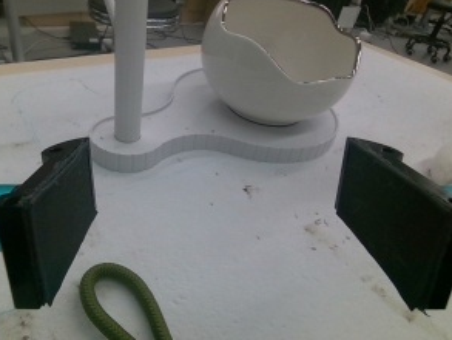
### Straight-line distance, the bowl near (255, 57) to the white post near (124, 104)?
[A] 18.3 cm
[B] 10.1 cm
[B] 10.1 cm

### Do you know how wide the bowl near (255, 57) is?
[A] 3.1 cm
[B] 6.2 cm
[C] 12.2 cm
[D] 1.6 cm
[C] 12.2 cm

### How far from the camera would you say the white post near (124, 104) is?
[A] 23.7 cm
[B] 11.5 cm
[A] 23.7 cm

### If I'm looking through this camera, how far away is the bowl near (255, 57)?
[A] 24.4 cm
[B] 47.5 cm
[A] 24.4 cm

